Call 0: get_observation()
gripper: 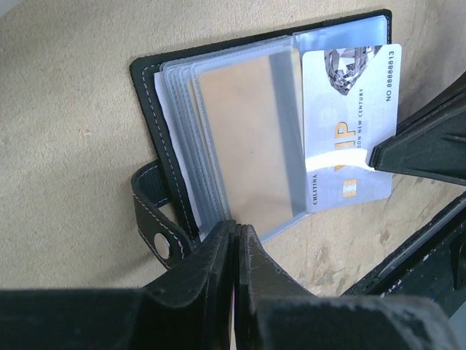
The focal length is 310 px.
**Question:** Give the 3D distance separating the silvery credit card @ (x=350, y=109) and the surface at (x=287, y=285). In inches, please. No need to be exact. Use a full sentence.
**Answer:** The silvery credit card @ (x=350, y=109) and the surface at (x=287, y=285) sit about 4 inches from each other.

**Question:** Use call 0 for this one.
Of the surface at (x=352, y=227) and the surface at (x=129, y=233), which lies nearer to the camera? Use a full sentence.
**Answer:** Between the surface at (x=352, y=227) and the surface at (x=129, y=233), the one that comes first in depth is the surface at (x=129, y=233).

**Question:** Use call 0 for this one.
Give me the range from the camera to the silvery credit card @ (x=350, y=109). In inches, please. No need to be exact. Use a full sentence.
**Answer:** Measured from the camera, the silvery credit card @ (x=350, y=109) is 6 inches away.

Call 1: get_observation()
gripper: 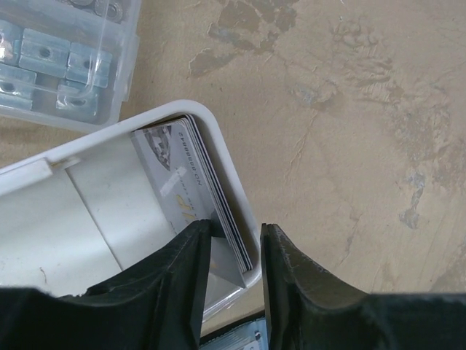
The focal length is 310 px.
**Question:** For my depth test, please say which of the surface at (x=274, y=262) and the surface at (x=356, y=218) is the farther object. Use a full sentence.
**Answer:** Given the surface at (x=274, y=262) and the surface at (x=356, y=218), the farther one from the lens is the surface at (x=356, y=218).

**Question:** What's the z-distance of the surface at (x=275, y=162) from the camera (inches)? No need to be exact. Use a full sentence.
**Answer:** From the viewpoint of this photo, the surface at (x=275, y=162) is 9 inches away.

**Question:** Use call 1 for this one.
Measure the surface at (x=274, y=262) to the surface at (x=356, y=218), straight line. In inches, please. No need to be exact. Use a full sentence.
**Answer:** The distance of the surface at (x=274, y=262) from the surface at (x=356, y=218) is about 7 inches.

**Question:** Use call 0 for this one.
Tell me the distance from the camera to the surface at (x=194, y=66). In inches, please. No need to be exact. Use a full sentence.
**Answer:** In camera coordinates, the surface at (x=194, y=66) has a depth of 5 inches.

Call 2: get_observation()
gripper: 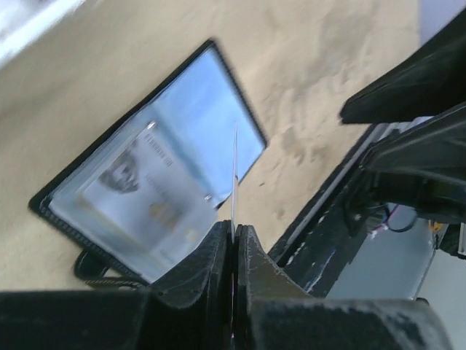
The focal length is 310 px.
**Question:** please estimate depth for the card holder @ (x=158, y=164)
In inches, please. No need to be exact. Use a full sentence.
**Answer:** The card holder @ (x=158, y=164) sits 8 inches from the camera.

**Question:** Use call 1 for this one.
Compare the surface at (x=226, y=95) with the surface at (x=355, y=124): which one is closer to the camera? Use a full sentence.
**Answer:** Checking the surface at (x=226, y=95) against the surface at (x=355, y=124), the one with less depth is the surface at (x=226, y=95).

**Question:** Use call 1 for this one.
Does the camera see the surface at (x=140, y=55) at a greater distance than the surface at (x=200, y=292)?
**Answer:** yes

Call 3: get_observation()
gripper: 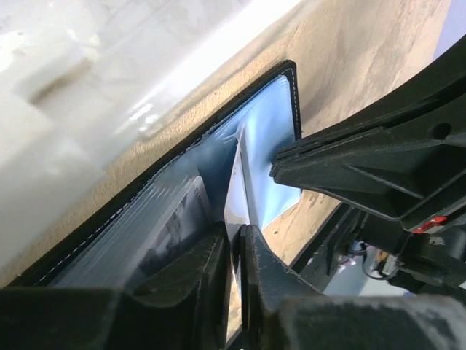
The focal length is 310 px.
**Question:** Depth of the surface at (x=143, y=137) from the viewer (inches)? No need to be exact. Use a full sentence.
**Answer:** The camera is separated from the surface at (x=143, y=137) by 4 inches.

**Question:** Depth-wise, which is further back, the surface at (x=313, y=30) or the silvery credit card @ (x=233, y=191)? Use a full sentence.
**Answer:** In terms of distance to the camera, between the surface at (x=313, y=30) and the silvery credit card @ (x=233, y=191) the larger belongs to the surface at (x=313, y=30).

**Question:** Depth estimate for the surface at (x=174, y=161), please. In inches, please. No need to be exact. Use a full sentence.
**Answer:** The surface at (x=174, y=161) sits 5 inches from the camera.

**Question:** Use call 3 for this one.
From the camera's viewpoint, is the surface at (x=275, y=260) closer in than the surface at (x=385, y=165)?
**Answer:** yes

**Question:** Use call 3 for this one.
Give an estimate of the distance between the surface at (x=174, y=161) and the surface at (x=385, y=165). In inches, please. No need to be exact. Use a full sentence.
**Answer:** In the real scene, the surface at (x=174, y=161) and the surface at (x=385, y=165) are separated by 4 inches, point to point.

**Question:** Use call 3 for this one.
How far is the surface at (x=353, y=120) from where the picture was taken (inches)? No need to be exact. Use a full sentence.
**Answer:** The surface at (x=353, y=120) appears at a camera distance of 6 inches.

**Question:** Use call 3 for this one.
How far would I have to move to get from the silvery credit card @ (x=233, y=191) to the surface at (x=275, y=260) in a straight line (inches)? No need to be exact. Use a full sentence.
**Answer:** Measured point to point, the silvery credit card @ (x=233, y=191) and the surface at (x=275, y=260) are 2 inches apart.

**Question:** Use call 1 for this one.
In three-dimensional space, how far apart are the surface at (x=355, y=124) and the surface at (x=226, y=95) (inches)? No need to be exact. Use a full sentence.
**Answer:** The Euclidean distance from the surface at (x=355, y=124) to the surface at (x=226, y=95) measures 5 inches.

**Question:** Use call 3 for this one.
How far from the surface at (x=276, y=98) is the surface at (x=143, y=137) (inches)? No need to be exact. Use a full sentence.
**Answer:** Measured in 3D, the distance from the surface at (x=143, y=137) to the surface at (x=276, y=98) is 3 inches.

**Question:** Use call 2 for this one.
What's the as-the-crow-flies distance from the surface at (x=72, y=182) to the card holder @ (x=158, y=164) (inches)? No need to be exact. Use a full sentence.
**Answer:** The distance separating the surface at (x=72, y=182) and the card holder @ (x=158, y=164) is roughly 2 inches.

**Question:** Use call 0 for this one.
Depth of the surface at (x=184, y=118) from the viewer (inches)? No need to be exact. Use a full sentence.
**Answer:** Measured from the camera, the surface at (x=184, y=118) is 5 inches away.

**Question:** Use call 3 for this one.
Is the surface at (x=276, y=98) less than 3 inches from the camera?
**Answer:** no

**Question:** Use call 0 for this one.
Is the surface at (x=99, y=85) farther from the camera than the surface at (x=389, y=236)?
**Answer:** no

